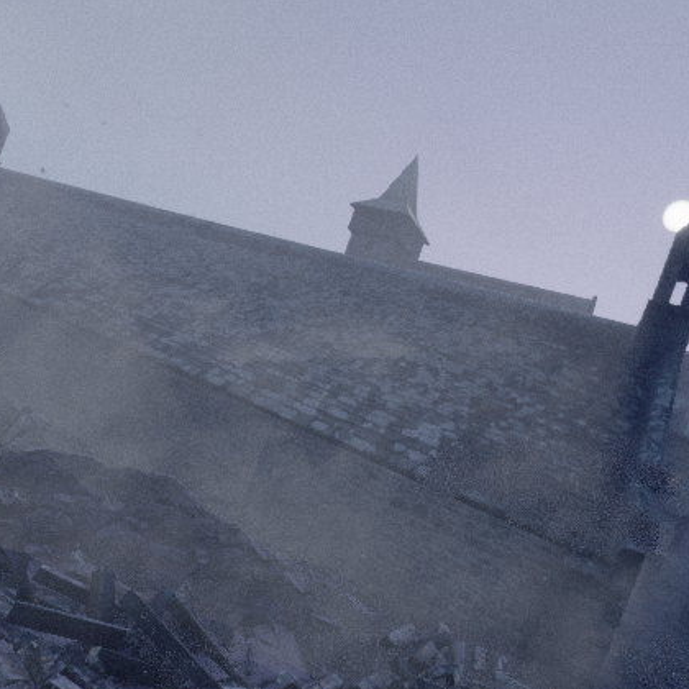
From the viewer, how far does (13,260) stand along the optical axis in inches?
910

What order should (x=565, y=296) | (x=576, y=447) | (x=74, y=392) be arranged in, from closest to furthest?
(x=576, y=447) → (x=74, y=392) → (x=565, y=296)

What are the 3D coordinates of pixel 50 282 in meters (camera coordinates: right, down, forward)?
(-11.22, -2.24, 21.09)

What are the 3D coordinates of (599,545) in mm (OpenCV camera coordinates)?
(5001, 3950, 9706)

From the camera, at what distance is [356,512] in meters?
12.2

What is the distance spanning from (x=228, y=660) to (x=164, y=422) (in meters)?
9.99

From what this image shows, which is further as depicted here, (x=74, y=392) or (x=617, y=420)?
(x=74, y=392)

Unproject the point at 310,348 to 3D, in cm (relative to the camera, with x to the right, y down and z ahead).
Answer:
(-98, 19, 1617)

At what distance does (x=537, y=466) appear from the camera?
455 inches

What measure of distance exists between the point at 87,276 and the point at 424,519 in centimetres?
1685

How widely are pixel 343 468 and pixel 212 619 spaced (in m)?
5.75

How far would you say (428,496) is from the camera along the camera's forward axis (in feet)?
37.8

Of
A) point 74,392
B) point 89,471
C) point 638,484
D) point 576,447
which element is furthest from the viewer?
point 74,392

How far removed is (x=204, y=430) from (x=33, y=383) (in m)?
7.98

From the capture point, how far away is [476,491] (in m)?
11.1

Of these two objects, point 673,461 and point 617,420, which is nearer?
point 617,420

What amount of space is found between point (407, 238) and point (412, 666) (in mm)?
29907

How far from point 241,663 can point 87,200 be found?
95.0 feet

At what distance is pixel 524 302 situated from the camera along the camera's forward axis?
1795cm

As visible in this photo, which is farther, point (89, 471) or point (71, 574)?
point (89, 471)

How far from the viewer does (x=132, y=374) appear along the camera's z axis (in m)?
16.8

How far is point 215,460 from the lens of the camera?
14498mm

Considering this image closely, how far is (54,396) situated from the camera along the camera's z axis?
18214mm
